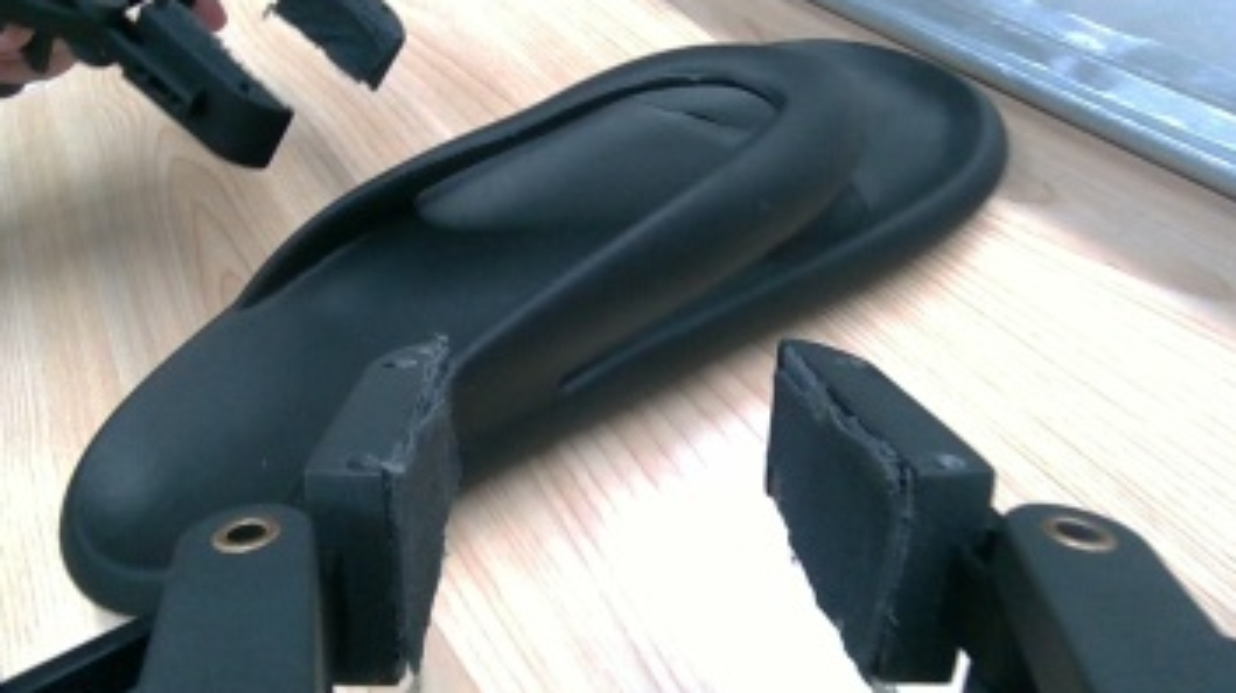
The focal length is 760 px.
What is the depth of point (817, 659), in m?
0.16
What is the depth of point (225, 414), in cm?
20.4
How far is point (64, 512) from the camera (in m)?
0.20
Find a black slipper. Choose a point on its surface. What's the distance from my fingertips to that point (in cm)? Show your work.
Where the fingertips would meet: at (611, 404), depth ≈ 11.2 cm
Black slipper: at (607, 281), depth ≈ 17.0 cm
Forward = object depth − fingertip depth = 17.0 − 11.2 = 5.8 cm
Right of the fingertips ≈ 0.4 cm
Down from the fingertips ≈ -2.4 cm
Straight-line distance = √(forward² + right² + down²) = √(5.8² + 0.4² + (-2.4)²) = 6.3 cm
